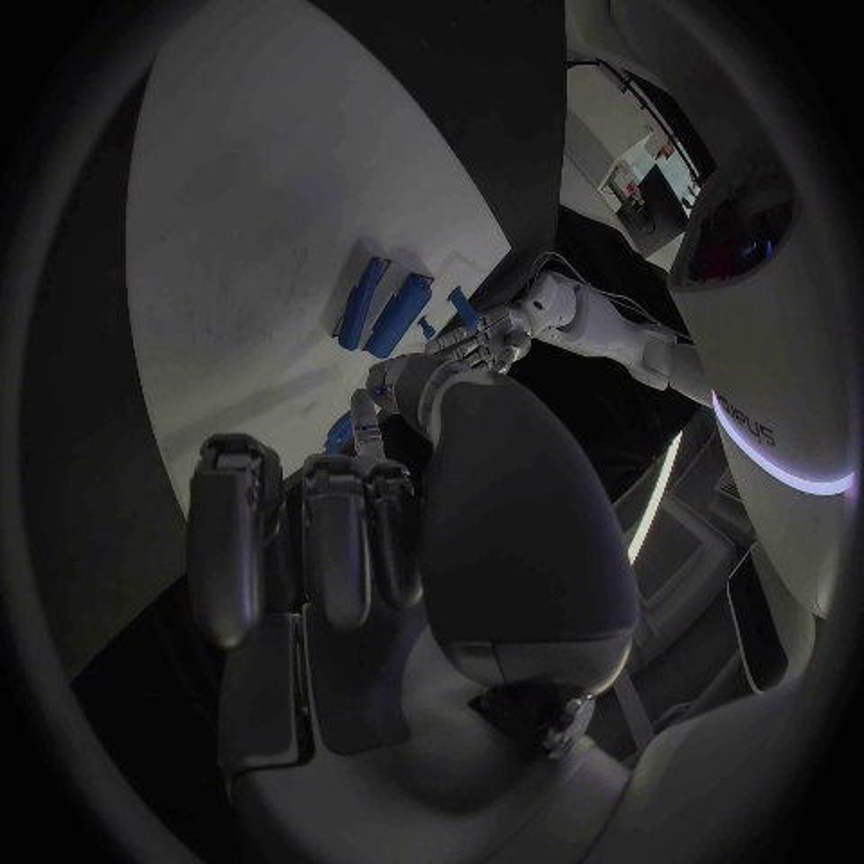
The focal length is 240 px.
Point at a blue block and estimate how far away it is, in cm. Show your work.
Location: (414, 292)
Opposite edges: (371, 353), (425, 277)
Apparent span = sqrt((425 - 371)**2 + (353 - 277)**2) = 93 px
Real span ~ 6.2 cm
Depth = focal length * real span / apparent span = 240 * 6.2 / 93 = 16.0 cm
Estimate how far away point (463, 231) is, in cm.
18.6
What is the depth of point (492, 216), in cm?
19.7
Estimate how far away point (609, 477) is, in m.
1.07
